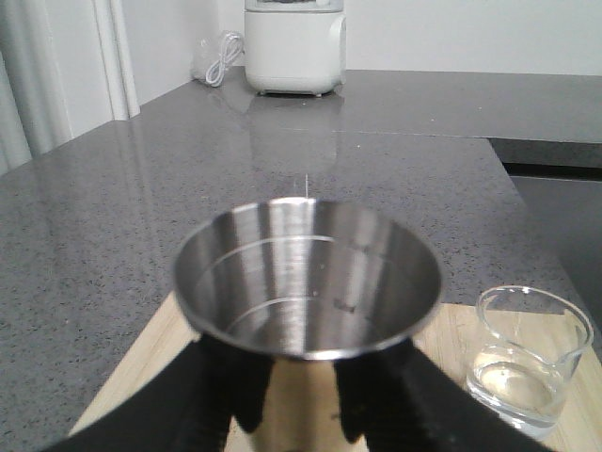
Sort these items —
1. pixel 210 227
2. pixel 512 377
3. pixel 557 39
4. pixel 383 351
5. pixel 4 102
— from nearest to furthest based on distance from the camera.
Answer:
pixel 383 351, pixel 210 227, pixel 512 377, pixel 4 102, pixel 557 39

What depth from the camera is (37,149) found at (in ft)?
2.197

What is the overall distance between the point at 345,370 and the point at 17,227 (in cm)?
48.8

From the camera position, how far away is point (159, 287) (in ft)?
1.220

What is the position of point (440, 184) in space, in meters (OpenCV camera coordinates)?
(0.167, -0.028, 0.560)

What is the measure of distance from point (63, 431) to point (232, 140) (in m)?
0.512

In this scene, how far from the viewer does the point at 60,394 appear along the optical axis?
277mm

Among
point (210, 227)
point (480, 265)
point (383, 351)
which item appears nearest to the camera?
point (383, 351)

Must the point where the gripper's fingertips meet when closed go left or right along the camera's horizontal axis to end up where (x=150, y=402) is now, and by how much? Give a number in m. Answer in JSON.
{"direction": "left", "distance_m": 0.023}

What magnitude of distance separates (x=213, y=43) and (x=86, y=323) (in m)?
0.915

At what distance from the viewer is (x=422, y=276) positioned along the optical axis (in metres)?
0.096

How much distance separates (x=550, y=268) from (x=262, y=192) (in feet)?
0.987

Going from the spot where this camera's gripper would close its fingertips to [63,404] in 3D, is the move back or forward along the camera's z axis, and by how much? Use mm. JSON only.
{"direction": "forward", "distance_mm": 154}

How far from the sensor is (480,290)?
0.368 metres

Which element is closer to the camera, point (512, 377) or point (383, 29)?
point (512, 377)

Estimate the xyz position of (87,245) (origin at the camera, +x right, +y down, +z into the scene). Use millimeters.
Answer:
(-199, 35, 433)

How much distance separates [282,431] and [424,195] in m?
0.473

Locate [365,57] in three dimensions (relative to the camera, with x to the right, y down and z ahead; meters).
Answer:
(0.170, -0.398, 1.242)

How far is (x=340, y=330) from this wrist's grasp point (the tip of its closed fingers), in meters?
0.012

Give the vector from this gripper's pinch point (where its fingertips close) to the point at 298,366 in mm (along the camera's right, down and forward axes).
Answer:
(0, -9, -48)

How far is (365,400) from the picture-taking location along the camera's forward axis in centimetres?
8.0

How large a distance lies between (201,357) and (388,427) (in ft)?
0.123

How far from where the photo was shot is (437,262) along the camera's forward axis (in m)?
0.091

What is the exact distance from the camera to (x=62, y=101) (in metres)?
0.697

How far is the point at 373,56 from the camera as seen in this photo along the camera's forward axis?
4.055 feet

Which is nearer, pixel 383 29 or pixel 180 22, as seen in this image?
pixel 180 22
